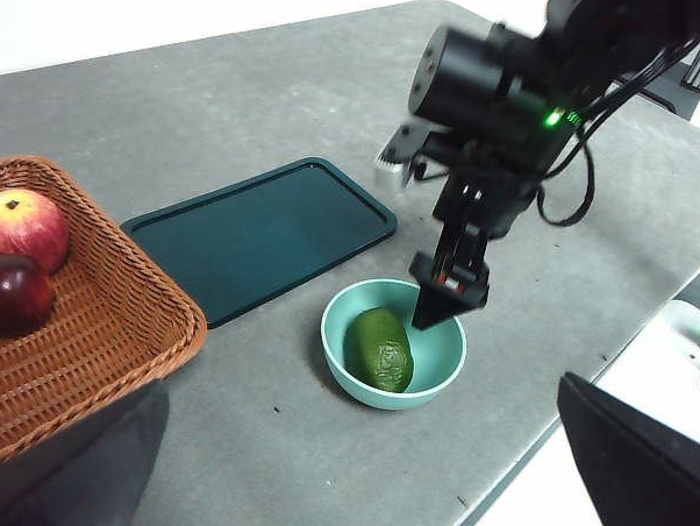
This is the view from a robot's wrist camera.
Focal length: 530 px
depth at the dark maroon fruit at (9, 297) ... 40 cm
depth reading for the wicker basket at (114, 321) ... 46 cm
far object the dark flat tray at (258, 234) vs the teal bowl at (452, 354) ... the dark flat tray
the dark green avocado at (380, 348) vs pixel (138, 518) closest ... pixel (138, 518)
